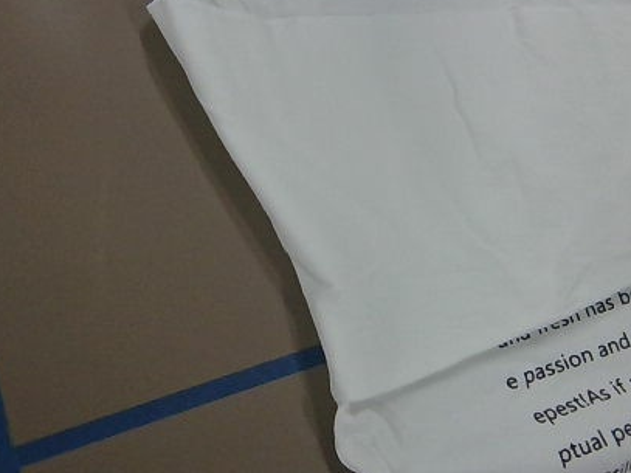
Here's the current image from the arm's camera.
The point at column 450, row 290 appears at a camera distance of three hundred eighty-seven millimetres.
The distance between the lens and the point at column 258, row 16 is four hundred twelve millimetres.
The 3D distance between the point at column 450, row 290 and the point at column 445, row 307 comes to ten millimetres.
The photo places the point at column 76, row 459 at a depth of three hundred thirty-two millimetres.
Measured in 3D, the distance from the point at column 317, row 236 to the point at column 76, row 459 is one hundred sixty millimetres.
